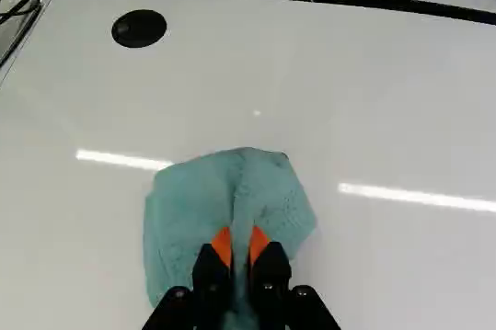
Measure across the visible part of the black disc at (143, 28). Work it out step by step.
Physical size ≈ 8.8 cm
Edges: (112, 28), (166, 28)
Size in pixels = 166 − 112 = 54 px
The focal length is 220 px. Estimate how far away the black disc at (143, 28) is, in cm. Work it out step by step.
Distance from the camera = focal length × physical size ÷ size in pixels = 220 × 8.8 ÷ 54 = 35.9 cm
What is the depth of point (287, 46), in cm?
33.9
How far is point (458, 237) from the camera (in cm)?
24.2
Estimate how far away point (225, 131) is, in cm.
28.6
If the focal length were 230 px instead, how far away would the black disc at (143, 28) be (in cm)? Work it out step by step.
Distance from the camera = focal length × physical size ÷ size in pixels = 230 × 8.8 ÷ 54 = 37.5 cm
